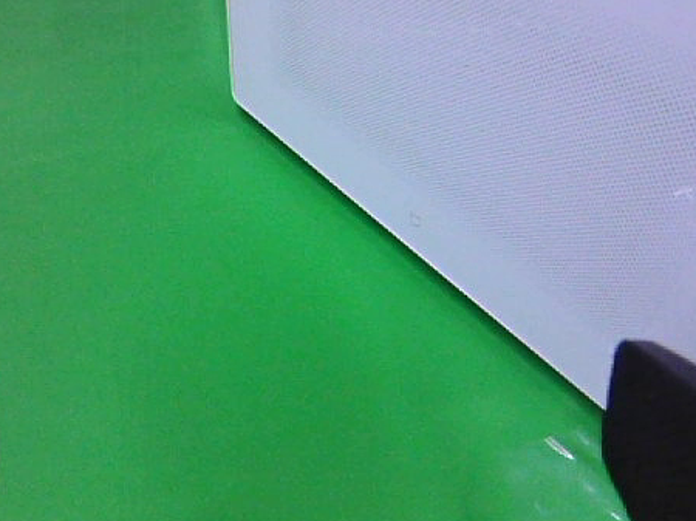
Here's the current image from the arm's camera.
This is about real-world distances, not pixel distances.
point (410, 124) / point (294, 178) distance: 13 cm
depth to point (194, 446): 39 cm
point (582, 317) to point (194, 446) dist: 20 cm
